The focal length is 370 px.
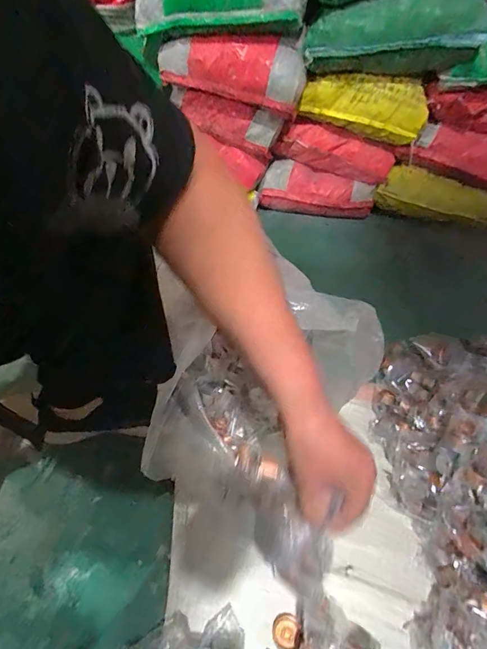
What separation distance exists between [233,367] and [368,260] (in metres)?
0.660

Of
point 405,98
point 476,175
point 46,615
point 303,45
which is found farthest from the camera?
point 476,175

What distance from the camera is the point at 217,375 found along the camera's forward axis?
2.118 feet

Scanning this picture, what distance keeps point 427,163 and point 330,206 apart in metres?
0.268

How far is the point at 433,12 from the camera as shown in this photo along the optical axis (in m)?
0.739

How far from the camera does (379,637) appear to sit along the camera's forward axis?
1.535 ft

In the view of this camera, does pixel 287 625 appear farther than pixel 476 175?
No

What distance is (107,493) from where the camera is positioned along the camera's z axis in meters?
0.569

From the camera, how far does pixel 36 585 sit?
480 mm

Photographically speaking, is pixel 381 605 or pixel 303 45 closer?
pixel 381 605

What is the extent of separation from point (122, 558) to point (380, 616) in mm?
347

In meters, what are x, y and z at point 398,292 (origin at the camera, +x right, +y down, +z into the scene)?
(0.445, -0.091, 1.131)

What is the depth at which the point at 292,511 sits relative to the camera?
1.178 ft

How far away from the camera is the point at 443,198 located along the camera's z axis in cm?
112.9

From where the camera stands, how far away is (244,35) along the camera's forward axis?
0.799 metres

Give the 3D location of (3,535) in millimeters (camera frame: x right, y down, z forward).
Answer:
(-353, 309, 516)

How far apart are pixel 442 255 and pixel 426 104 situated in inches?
14.85

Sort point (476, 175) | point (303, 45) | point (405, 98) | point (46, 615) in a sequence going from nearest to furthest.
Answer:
point (46, 615) → point (303, 45) → point (405, 98) → point (476, 175)

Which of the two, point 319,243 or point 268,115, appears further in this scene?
point 319,243

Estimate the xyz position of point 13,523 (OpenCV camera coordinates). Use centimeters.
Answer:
(-34.5, 29.8, 52.9)

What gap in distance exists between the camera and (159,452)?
52.3 cm

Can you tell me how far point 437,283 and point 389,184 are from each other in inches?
12.05

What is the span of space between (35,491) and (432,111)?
1.179 m
